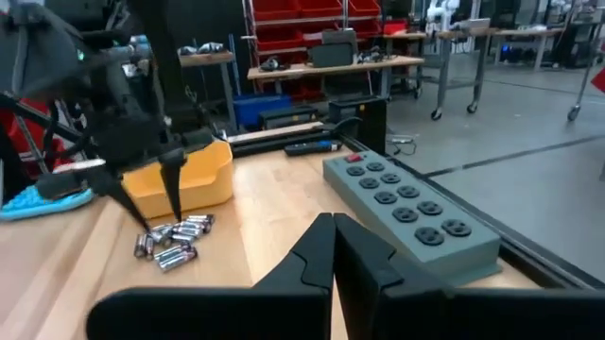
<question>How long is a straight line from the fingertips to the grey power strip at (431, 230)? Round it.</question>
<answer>Roughly 12 inches.</answer>
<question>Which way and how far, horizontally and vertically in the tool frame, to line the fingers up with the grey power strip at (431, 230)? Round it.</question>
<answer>6 inches to the right, 6 inches down.</answer>
